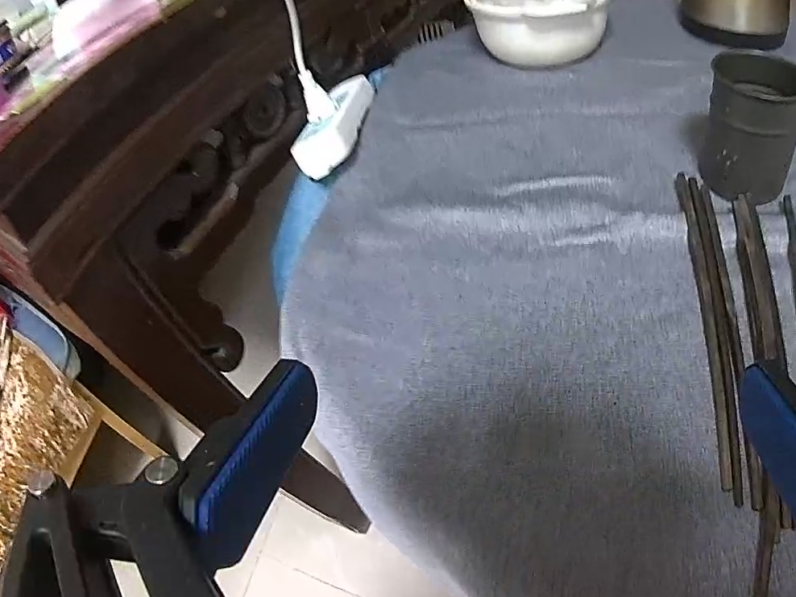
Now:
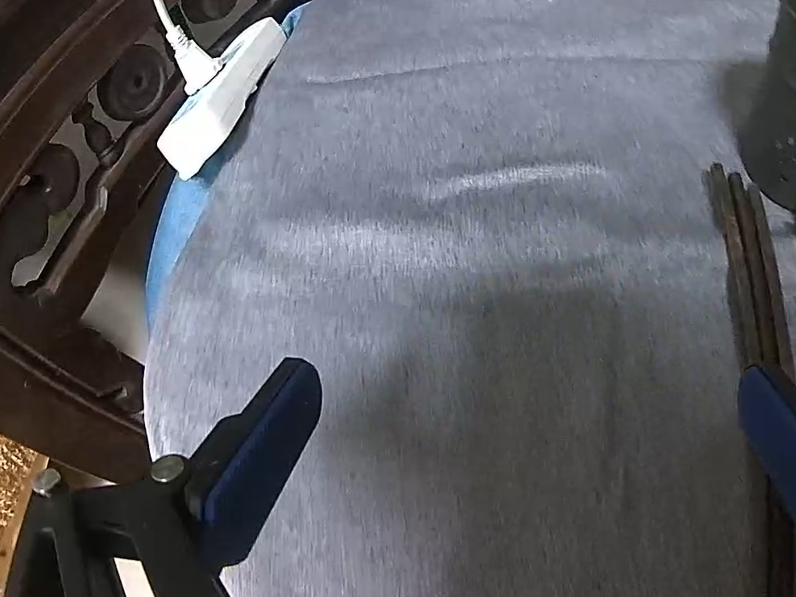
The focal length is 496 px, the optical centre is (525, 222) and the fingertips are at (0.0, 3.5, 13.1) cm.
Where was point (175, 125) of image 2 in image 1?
[304, 141]
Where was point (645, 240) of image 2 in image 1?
[635, 214]
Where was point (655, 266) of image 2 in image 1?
[642, 229]
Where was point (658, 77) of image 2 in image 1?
[647, 126]
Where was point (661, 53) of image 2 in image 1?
[649, 110]
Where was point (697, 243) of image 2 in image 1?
[668, 216]
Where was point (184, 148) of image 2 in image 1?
[313, 158]
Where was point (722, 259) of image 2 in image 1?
[683, 226]
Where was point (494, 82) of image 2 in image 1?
[535, 129]
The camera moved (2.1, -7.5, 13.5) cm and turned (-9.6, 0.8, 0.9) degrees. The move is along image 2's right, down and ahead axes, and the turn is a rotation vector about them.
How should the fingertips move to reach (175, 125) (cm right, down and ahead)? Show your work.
In image 1: (304, 141)
Lens distortion: too large to triangulate
Depth ≈ 25.0 cm
Right of the camera ≈ -22.0 cm
Down from the camera ≈ -6.1 cm
Offset = (right, down, depth) - fingertips = (-22.0, -6.1, 25.0) - (0.0, 3.5, 13.1) = (-22.0, -9.6, 11.9) cm
Between the fingers? no
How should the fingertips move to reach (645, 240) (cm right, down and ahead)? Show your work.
In image 1: (635, 214)
Lens distortion: small
Corrected for the turn = (635, 214) rotated by (9.6, -0.8, -0.9) degrees = (629, 128)
Shift in y = 128 - 240 = -112 px
Pixels from centre = 128 - 222 = -94 px
Depth = (focal length * move down - pixels from centre * move ahead) / shift = (496 * (-7.5) - (-94) * 13.5) / (-112) = (-3720 - (-1269)) / (-112) = -2451 / (-112) = 21.9 cm
Right of the camera = (x - centre x) * depth / focal length = (645 - 525) * 21.9 / 496 = 5.3 cm
Down from the camera = (y - centre y) * depth / focal length = (240 - 222) * 21.9 / 496 = 0.8 cm
Offset = (right, down, depth) - fingertips = (5.3, 0.8, 21.9) - (0.0, 3.5, 13.1) = (5.3, -2.7, 8.8) cm
Between the fingers? no
